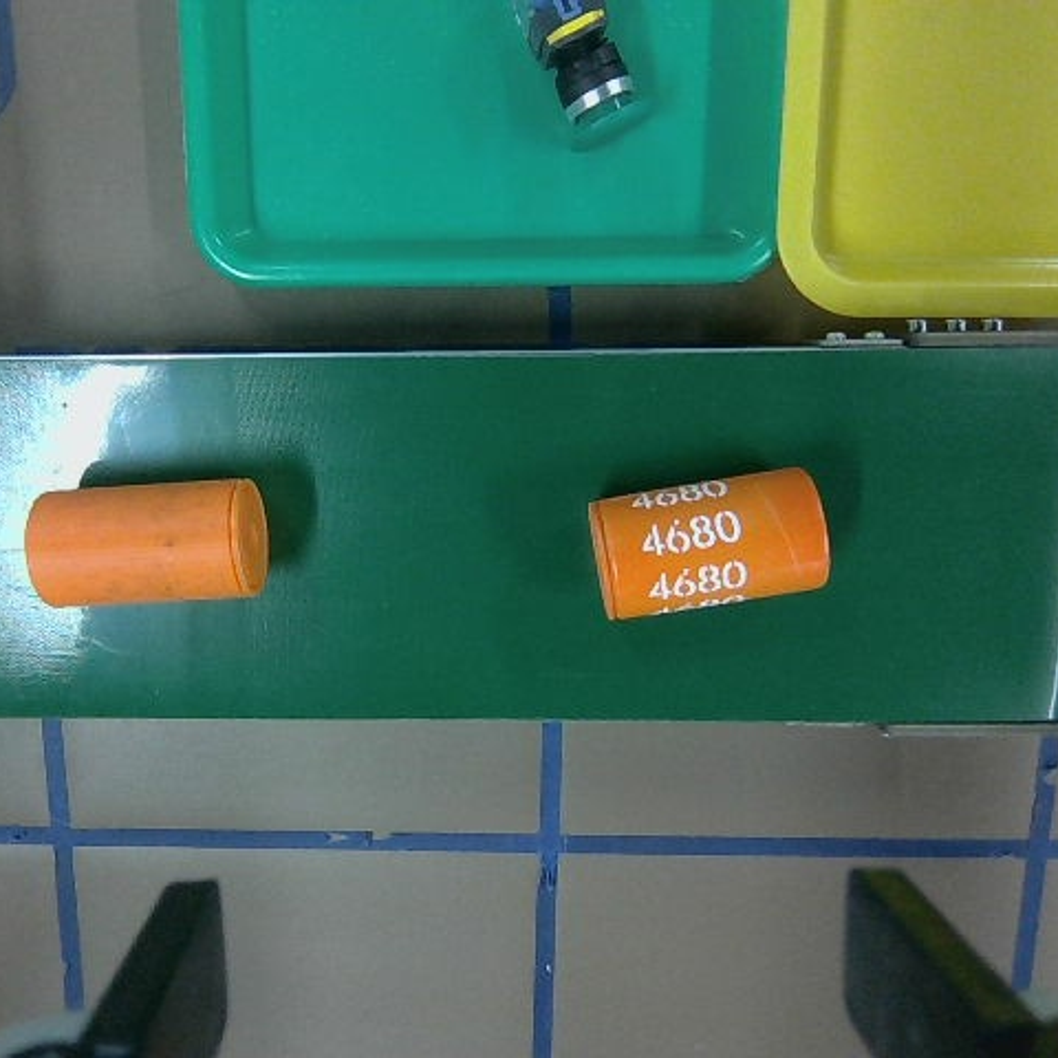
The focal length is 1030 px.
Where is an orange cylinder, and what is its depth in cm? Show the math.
Pixel: (743, 538)
Endpoints: (598, 562), (824, 524)
Span in the image = sqrt((824 - 598)^2 + (562 - 524)^2) = 229 px
Physical span ≈ 8.4 cm
Distance from the camera = focal length * physical span / span in the image = 1030 * 8.4 / 229 = 37.8 cm
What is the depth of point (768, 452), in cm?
40.1
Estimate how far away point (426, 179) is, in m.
0.45
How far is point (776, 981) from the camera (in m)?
0.52
